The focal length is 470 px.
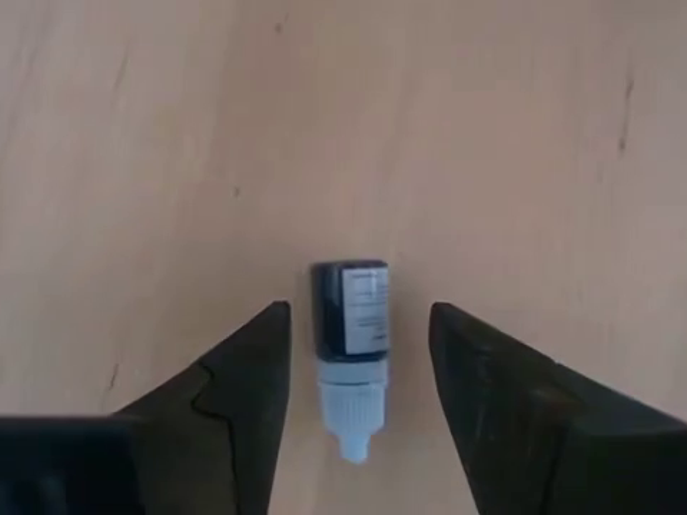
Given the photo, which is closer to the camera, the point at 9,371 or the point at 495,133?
the point at 9,371

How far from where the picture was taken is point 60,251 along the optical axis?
11.1 centimetres

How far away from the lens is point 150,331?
114 millimetres

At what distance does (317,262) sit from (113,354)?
0.183 ft

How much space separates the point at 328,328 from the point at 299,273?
0.017m

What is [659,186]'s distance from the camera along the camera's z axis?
0.137 meters

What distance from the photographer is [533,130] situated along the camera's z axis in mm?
133

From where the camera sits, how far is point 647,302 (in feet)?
0.441

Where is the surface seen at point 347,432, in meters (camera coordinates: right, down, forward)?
(0.001, 0.042, 0.111)

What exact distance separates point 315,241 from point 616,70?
0.100m

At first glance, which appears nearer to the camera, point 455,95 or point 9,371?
point 9,371

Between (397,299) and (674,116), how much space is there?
97 mm

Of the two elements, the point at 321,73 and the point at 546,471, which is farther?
the point at 321,73

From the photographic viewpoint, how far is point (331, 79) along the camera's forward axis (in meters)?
0.125

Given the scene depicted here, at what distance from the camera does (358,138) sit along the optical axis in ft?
0.410

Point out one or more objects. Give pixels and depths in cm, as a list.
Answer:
- dark bottle (348, 322): 11.0 cm

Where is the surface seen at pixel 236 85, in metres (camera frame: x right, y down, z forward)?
(-0.028, -0.045, 0.121)

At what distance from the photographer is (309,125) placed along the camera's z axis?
0.123 m
